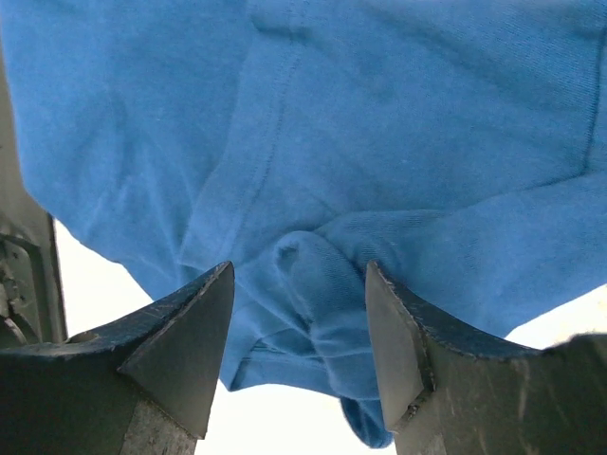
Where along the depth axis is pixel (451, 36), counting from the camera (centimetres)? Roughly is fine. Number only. 14
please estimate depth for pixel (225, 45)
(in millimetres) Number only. 172
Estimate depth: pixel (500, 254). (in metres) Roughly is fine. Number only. 0.14
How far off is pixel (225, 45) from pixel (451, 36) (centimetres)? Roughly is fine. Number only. 10
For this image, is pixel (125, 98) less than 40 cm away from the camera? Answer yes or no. Yes
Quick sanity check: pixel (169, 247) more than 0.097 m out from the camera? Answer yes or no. Yes
